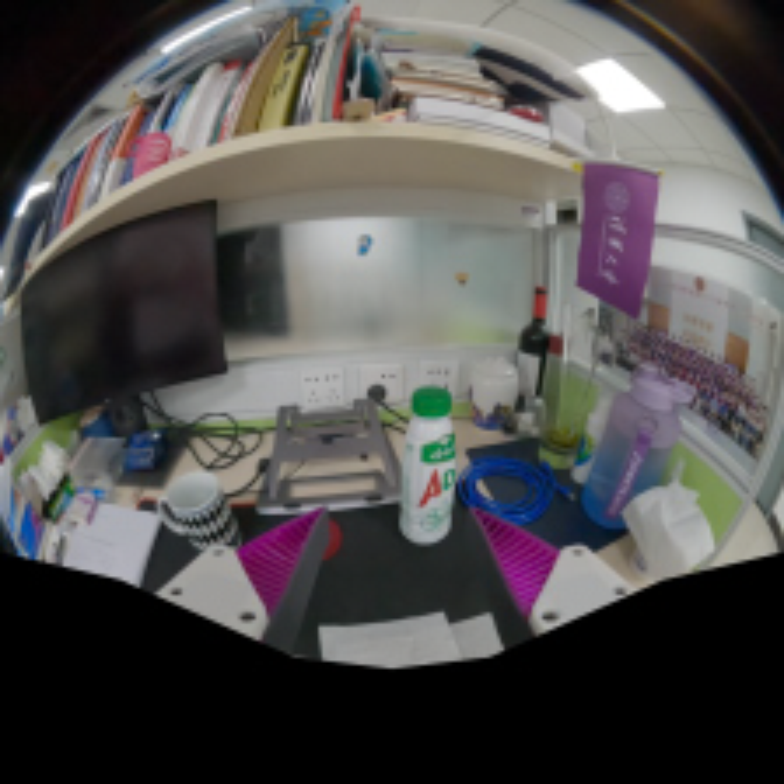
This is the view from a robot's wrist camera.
Operator: The white plastic bottle seen at (x=428, y=460) width? (Unit: millimetres) Digits only.
Robot: 52
Operator: Distance of the white plastic bottle seen at (x=428, y=460) from the lens? (Unit: millimetres) Digits only.
Robot: 304
Operator: How far do you reckon the dark monitor seen at (x=138, y=313) is from the cup seen at (x=197, y=495)? (Unit: millimetres) Digits only.
Robot: 342
